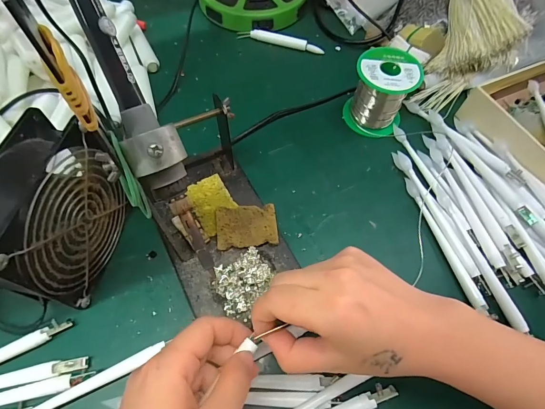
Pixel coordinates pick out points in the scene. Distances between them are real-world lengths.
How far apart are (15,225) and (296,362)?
0.623ft

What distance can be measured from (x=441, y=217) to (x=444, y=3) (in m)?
0.29

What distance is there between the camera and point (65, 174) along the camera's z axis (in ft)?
0.73

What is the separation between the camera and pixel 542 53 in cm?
37.2

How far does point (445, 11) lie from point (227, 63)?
285 mm

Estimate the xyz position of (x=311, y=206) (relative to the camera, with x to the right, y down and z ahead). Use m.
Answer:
(0.040, 0.002, 0.339)

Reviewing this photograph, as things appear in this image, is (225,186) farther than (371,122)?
No

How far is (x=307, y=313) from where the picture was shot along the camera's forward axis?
0.19 meters

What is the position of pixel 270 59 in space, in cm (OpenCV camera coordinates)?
(-0.3, -19.0, 42.9)

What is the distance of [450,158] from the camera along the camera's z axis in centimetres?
35.5

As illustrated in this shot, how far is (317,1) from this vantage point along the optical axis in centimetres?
47.7

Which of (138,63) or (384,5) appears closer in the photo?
(138,63)

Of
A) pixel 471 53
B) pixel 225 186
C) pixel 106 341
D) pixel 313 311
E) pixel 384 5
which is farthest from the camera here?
pixel 384 5

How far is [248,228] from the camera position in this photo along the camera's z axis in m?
0.30

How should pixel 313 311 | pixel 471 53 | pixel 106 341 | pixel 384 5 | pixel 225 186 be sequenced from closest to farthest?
pixel 313 311 < pixel 106 341 < pixel 225 186 < pixel 471 53 < pixel 384 5

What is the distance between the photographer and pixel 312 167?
362 millimetres

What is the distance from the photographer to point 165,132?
0.559 feet

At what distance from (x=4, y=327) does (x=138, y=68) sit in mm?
304

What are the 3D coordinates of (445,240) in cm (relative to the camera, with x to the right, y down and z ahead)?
(16.8, 3.5, 31.8)

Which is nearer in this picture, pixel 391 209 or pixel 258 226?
pixel 258 226

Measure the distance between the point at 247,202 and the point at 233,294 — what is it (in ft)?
0.30

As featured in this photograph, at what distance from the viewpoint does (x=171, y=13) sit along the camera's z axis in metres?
0.46

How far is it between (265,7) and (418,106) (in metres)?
0.24
